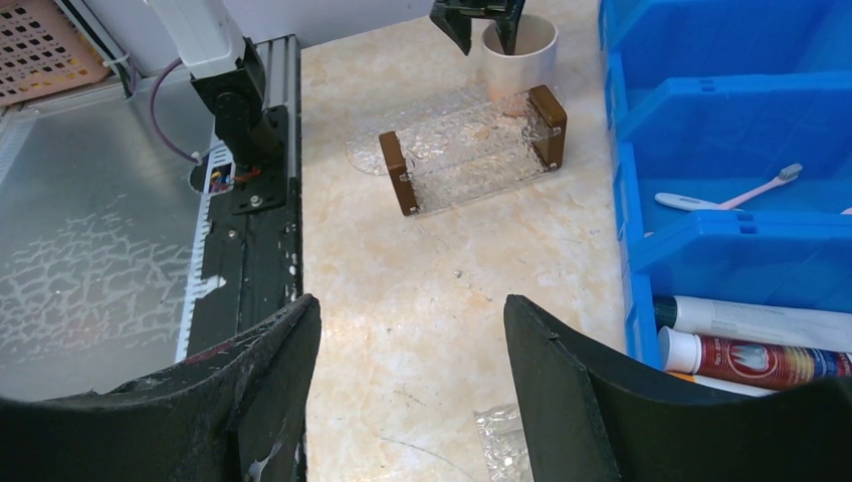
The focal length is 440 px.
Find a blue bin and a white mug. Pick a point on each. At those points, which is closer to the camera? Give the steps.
Blue bin: at (743, 112), depth ≈ 38.4 cm
White mug: at (515, 72), depth ≈ 49.6 cm
Depths: 38.4 < 49.6
Closer: blue bin
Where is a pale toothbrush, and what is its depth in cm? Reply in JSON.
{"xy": [788, 175], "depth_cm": 41.3}
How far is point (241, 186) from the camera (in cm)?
56.0
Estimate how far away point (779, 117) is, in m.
0.383
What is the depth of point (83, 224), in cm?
57.4
